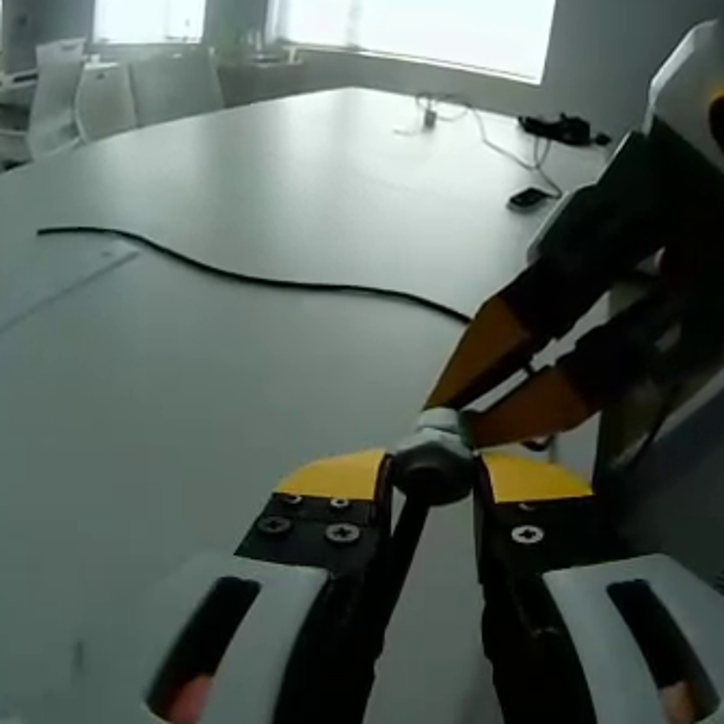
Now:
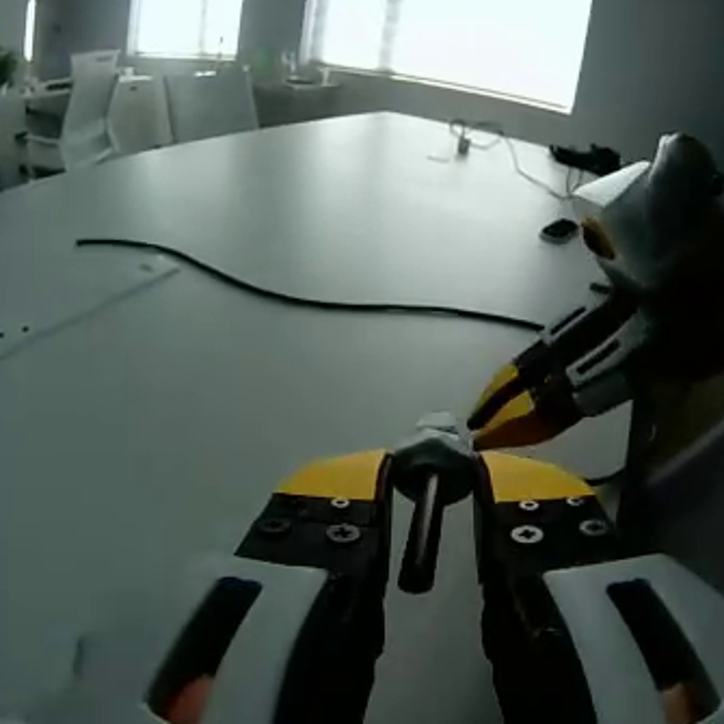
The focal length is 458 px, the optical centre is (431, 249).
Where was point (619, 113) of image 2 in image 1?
[588, 82]
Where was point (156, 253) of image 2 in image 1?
[117, 238]
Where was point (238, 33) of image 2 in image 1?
[204, 15]
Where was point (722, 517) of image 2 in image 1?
[704, 494]
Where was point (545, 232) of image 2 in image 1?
[512, 202]
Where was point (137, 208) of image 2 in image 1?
[100, 194]
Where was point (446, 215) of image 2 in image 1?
[412, 188]
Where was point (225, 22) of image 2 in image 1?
[190, 5]
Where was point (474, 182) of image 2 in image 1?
[441, 155]
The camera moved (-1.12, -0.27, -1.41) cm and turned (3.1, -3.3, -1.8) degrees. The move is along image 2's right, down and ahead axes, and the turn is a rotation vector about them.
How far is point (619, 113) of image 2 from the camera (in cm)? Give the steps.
Match in image 1: (588, 82)
Lens distortion: too large to triangulate
Estimated depth ≈ 211.6 cm
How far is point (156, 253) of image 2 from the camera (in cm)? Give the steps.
Match in image 1: (117, 238)
Lens distortion: too large to triangulate
Estimated depth ≈ 57.6 cm
